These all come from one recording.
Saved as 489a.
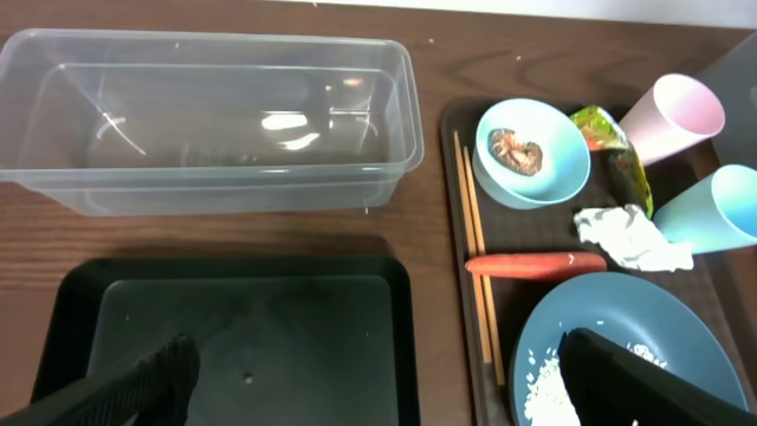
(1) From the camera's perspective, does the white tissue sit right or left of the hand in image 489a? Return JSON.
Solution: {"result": "right"}
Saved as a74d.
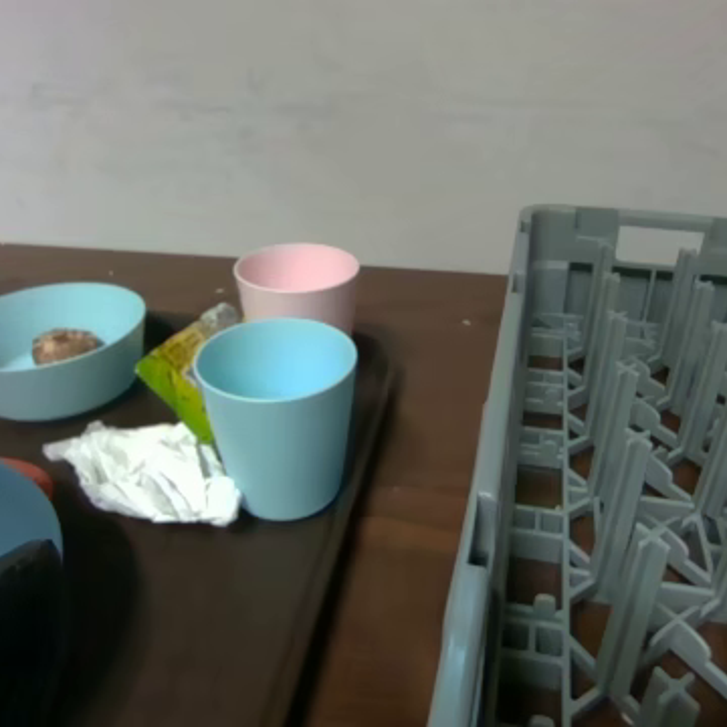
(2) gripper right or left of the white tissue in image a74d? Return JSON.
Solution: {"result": "right"}
